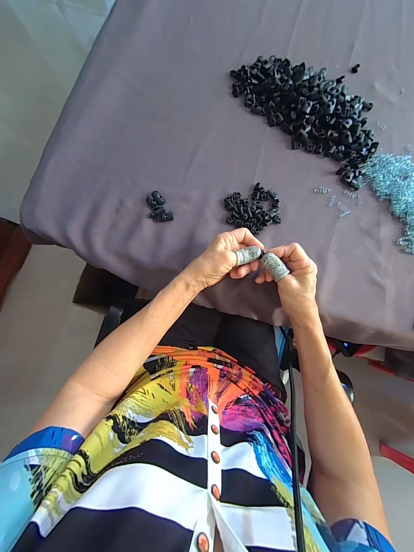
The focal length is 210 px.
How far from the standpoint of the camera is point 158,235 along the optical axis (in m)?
0.379

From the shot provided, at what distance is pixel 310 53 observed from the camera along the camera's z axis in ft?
1.456

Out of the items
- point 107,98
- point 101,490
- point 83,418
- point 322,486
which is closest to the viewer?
point 101,490

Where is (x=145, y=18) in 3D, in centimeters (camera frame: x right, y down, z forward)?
(-13.3, -55.8, 46.3)

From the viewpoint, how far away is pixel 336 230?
38.1 centimetres

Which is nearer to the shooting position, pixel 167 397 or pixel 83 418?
pixel 83 418

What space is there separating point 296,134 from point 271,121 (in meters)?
0.055

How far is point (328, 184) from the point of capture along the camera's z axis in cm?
39.4

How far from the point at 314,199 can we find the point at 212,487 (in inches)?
16.97

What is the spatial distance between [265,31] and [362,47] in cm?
20.7

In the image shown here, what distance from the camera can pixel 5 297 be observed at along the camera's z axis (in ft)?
3.085

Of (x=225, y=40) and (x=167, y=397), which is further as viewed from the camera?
(x=225, y=40)

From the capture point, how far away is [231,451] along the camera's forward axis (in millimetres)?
233

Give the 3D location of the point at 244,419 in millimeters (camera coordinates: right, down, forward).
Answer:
(51, 197, 293)

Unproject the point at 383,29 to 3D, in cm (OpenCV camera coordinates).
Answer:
(37.7, -52.7, 45.5)

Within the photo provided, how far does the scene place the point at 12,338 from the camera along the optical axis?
96.6 cm

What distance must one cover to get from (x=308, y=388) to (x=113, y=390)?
0.890 ft

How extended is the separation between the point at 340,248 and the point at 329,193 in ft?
0.338

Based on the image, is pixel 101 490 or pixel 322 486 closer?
pixel 101 490

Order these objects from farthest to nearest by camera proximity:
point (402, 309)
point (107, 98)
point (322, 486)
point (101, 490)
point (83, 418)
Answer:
point (107, 98), point (402, 309), point (322, 486), point (83, 418), point (101, 490)

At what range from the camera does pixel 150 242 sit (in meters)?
0.375

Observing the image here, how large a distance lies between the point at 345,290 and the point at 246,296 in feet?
0.546

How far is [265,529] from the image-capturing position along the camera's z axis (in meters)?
0.176
